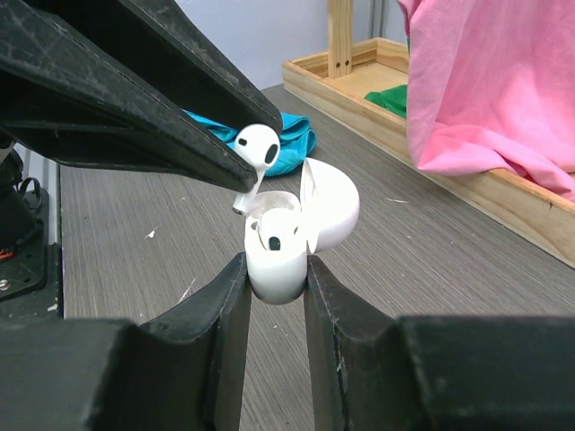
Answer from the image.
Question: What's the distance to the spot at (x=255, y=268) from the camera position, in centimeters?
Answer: I'd say 11.1 centimeters.

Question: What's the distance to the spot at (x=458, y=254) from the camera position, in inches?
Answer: It's roughly 13.7 inches from the lens.

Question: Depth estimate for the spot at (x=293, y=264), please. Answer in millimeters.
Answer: Maybe 109 millimeters.

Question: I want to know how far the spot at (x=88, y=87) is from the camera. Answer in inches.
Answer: Roughly 3.3 inches.

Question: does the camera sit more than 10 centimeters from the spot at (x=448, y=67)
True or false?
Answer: True.

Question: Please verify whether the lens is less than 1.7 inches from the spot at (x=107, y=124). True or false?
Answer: False.

